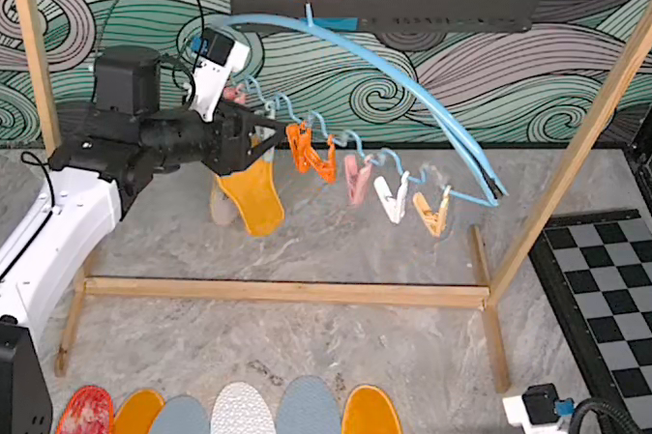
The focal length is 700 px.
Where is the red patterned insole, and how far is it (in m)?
(82, 427), 0.906 m
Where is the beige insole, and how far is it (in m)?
(223, 209), 0.995 m
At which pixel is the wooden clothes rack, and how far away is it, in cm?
(491, 301), 100.4 cm
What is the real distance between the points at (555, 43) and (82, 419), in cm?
89.6
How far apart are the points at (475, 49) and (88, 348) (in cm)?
75.4
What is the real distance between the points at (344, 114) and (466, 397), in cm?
52.7
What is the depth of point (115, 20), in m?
1.086
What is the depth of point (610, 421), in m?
0.909
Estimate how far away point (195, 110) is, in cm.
76.2
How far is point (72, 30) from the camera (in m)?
1.107
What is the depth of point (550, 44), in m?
1.113
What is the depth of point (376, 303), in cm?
102.9
